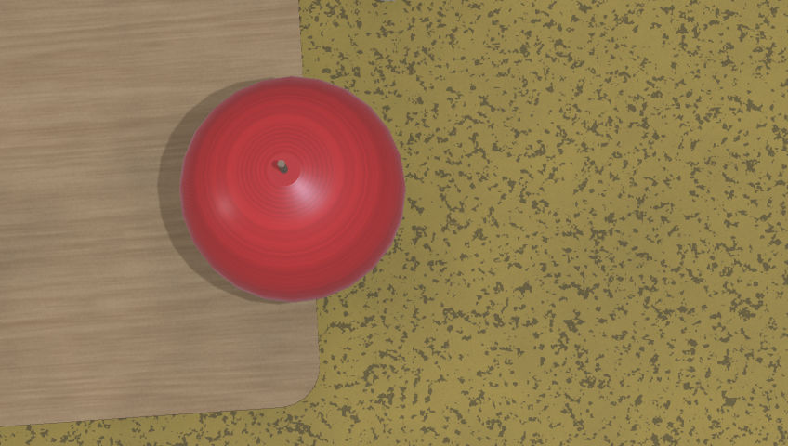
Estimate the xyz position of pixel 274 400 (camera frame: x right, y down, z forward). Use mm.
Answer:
(-41, 60, 1112)

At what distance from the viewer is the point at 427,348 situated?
1.114m

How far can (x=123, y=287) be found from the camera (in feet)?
3.679

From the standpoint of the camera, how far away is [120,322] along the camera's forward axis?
3.673 ft

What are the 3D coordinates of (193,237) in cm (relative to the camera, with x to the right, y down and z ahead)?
(-6.6, 0.5, 108.0)

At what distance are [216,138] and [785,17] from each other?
206 millimetres

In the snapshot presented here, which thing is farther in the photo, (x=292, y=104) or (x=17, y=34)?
(x=17, y=34)

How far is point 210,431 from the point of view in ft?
3.651

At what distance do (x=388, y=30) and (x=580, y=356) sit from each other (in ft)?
0.431

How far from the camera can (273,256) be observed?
3.478 feet

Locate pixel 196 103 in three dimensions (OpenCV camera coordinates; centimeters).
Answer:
(-6.8, -4.1, 113.1)

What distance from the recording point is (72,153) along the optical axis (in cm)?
113.0

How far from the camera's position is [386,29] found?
3.719 ft

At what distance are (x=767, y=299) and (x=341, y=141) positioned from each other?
16.1 cm

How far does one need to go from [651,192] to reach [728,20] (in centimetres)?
6.6

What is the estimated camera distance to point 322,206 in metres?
1.055

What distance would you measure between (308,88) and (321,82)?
0.010 metres

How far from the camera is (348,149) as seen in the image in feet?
3.480

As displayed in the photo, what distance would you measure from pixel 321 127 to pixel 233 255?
5.1 cm
